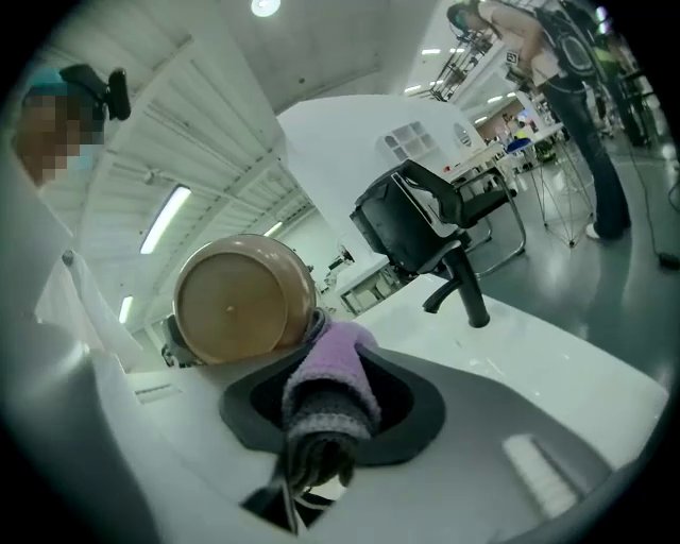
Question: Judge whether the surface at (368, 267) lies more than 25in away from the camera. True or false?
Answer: True

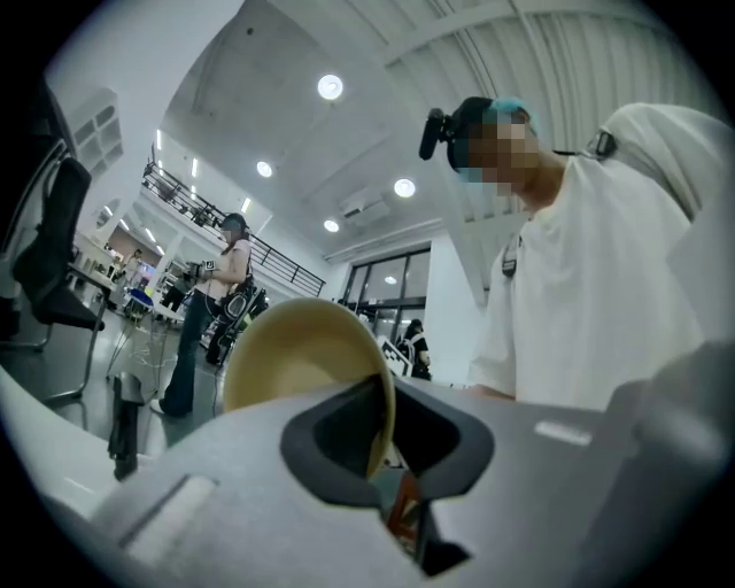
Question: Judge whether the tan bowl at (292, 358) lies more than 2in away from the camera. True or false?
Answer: True

